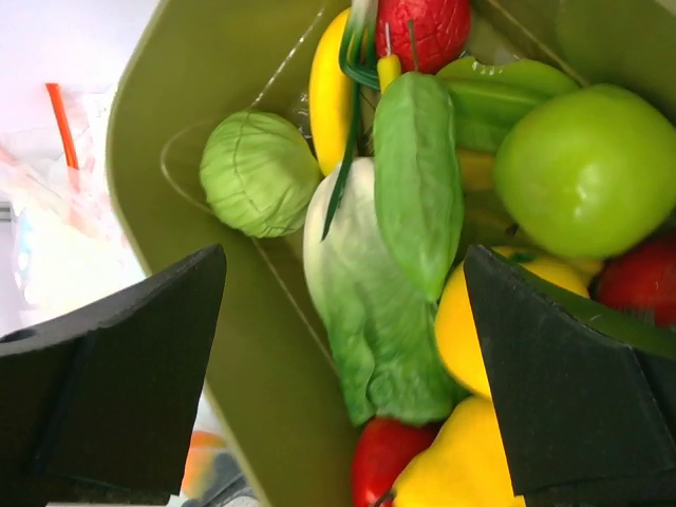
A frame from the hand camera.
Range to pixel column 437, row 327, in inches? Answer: 9.0
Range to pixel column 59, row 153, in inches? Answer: 22.6
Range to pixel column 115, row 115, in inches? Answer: 10.9
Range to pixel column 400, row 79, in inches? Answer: 8.4
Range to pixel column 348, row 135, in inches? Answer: 11.2
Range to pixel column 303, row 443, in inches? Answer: 10.4
